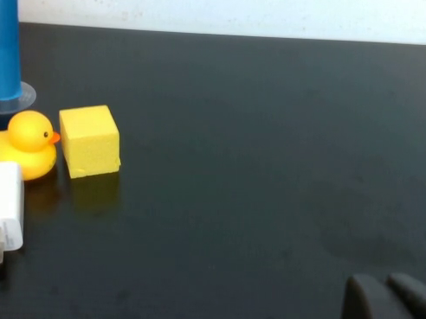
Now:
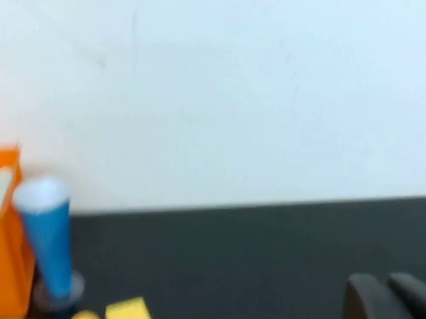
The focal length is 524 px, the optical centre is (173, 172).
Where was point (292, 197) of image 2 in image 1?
[294, 35]
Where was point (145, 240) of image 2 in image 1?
[116, 60]
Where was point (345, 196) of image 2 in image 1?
[356, 40]
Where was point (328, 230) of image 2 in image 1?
[334, 69]
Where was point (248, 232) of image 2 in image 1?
[239, 64]
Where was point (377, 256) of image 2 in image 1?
[389, 97]
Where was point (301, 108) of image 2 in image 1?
out of view
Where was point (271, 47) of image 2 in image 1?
out of view
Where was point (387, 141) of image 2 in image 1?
out of view
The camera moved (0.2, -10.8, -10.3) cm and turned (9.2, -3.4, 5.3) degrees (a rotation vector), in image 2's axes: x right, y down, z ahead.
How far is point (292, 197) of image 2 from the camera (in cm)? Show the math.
In image 1: (294, 35)
Lens distortion: small
Without the rotation = (294, 35) rotated by (-9.2, 3.4, -5.3) degrees = (314, 109)
Disparity in y = 109 - 197 = -88 px
Pixels from centre = 109 - 172 = -63 px
Depth = (focal length * move down - pixels from centre * move ahead) / disparity = (524 * (-10.8) - (-63) * (-10.3)) / (-88) = (-5659.2 - 648.9) / (-88) = -6308.1 / (-88) = 71.7 cm
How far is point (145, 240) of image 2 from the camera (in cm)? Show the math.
In image 1: (116, 60)
Lens distortion: small
Without the rotation = (116, 60) rotated by (-9.2, 3.4, -5.3) degrees = (142, 150)
Disparity in y = 150 - 240 = -90 px
Pixels from centre = 150 - 172 = -22 px
Depth = (focal length * move down - pixels from centre * move ahead) / disparity = (524 * (-10.8) - (-22) * (-10.3)) / (-90) = (-5659.2 - 226.6) / (-90) = -5885.8 / (-90) = 65.4 cm
